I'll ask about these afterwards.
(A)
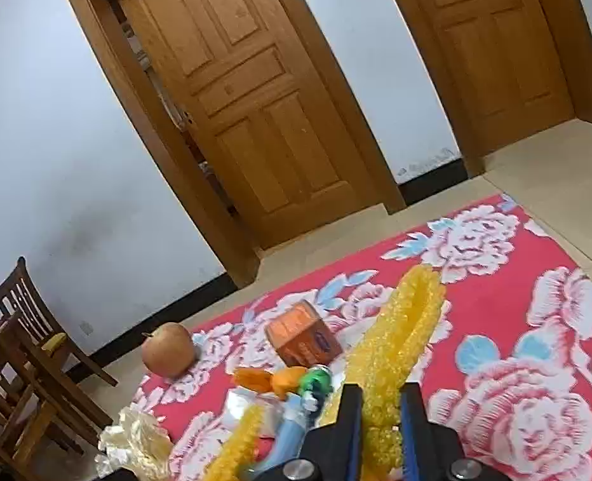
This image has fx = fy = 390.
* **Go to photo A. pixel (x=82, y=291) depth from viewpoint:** 2.15 meters
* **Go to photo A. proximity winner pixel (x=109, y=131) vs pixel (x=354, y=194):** Pixel (x=109, y=131)
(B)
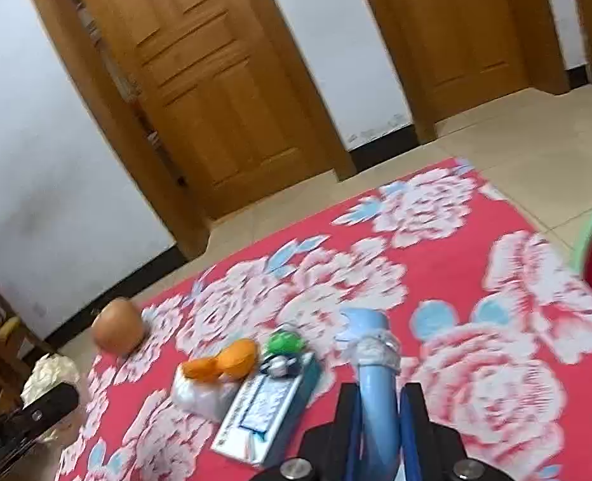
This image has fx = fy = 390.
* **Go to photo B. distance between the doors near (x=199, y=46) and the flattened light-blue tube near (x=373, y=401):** 2.06 meters
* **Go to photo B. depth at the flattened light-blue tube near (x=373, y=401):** 0.11 meters
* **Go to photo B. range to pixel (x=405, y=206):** 0.40 meters
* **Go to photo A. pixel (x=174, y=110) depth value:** 2.14 meters
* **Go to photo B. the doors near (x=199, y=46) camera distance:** 1.79 meters
